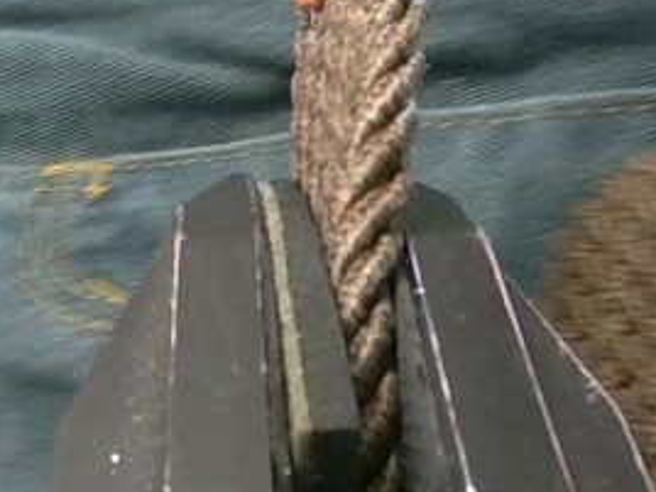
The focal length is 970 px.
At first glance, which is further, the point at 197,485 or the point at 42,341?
the point at 42,341

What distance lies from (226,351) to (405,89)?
25 mm

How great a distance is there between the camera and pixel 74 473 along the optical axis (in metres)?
0.061

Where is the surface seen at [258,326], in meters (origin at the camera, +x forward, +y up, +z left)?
(0.067, -0.005, 0.005)

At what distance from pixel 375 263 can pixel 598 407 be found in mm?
18

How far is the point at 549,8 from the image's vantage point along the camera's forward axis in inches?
6.52

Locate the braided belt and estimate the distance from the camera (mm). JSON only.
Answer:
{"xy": [380, 15], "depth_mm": 77}

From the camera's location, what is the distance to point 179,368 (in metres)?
0.064

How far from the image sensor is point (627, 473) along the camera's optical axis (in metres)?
0.063

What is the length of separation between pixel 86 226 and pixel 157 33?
4.4 centimetres

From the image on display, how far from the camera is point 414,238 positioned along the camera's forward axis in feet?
0.247

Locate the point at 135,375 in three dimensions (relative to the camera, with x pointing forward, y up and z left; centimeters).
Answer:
(6.6, -0.9, 1.3)

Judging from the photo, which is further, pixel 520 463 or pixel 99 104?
pixel 99 104

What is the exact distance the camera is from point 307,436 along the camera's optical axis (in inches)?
2.45

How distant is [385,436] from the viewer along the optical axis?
0.221 ft

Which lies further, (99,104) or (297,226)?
(99,104)

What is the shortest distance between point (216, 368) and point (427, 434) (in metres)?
0.014

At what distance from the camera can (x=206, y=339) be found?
0.066 metres
